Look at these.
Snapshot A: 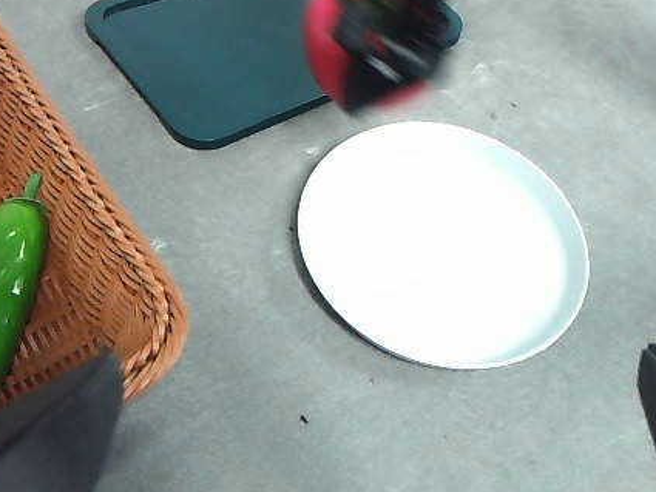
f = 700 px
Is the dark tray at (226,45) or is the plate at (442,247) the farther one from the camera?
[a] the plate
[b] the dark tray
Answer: [b]
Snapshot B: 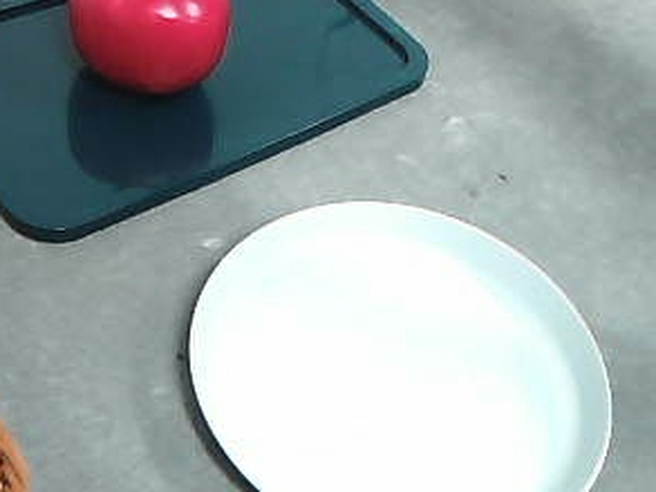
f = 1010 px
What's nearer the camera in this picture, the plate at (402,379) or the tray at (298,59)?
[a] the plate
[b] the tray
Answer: [a]
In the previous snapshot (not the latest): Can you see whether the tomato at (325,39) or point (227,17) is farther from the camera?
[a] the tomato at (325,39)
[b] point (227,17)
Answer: [b]
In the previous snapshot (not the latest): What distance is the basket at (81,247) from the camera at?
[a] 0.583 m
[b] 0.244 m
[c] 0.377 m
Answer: [c]
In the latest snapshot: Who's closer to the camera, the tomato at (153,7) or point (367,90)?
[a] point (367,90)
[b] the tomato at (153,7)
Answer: [b]
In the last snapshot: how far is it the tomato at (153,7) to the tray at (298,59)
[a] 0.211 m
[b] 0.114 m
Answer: [b]
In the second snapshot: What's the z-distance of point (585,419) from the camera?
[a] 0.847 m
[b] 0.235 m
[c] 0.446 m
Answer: [c]
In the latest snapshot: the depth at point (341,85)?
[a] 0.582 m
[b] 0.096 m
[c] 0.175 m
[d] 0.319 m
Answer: [a]
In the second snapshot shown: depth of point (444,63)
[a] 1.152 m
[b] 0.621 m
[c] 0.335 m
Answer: [b]
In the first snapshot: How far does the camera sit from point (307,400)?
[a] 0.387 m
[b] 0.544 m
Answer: [a]
